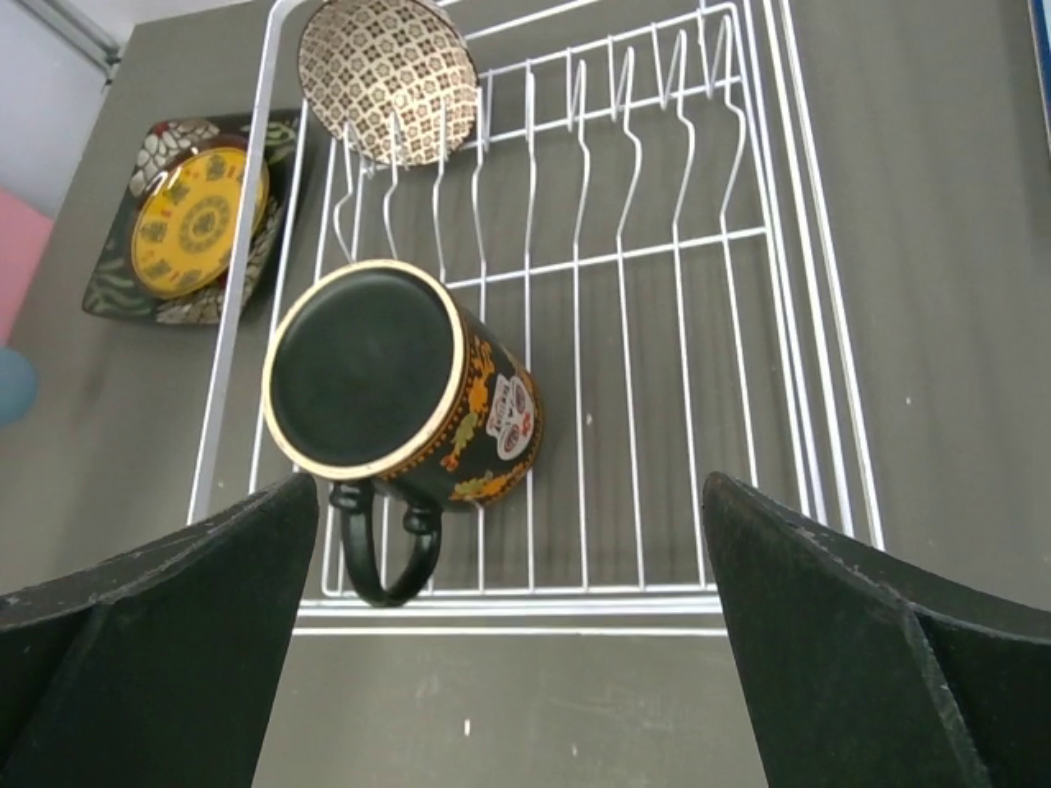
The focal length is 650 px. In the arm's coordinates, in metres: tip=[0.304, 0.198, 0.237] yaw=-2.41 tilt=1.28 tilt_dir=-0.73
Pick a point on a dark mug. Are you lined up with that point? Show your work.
Dark mug: pixel (391, 393)
Spot straight below the gripper: (658, 583)
Error right in the image ~ -0.087 m
Error up in the image ~ 0.068 m
Image right, in the arm's axes = (cos(yaw), sin(yaw)) = (cos(-2.41), sin(-2.41)) = (-0.744, -0.668)
Image up, in the arm's axes = (-sin(yaw), cos(yaw)) = (0.668, -0.744)
Move = error right * image right + error up * image up = -0.087 * (-0.744, -0.668) + 0.068 * (0.668, -0.744) = (0.110, 0.008) m
Goal = tip + move = (0.304, 0.198) + (0.110, 0.008) = (0.414, 0.206) m
Length of the move = sqrt(0.110**2 + 0.008**2) = 0.110 m
Lined up (within 0.02 m)? 0.110 >= 0.02, so no
